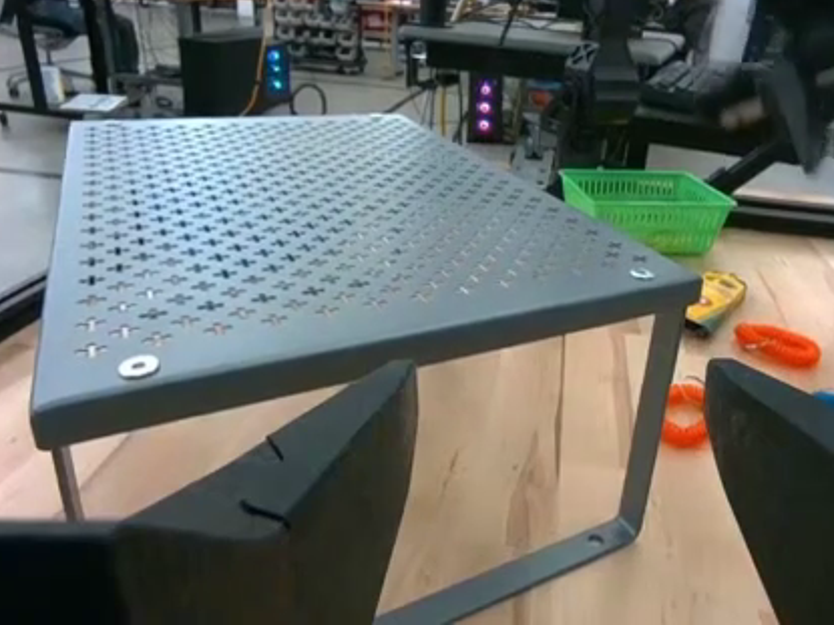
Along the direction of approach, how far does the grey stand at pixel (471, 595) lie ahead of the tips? The grey stand at pixel (471, 595) is 0.108 meters ahead.
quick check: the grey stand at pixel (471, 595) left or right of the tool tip Should be left.
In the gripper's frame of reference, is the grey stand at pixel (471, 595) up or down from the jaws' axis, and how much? The up/down offset of the grey stand at pixel (471, 595) from the tool axis, in the gripper's frame, is 0.161 meters down.
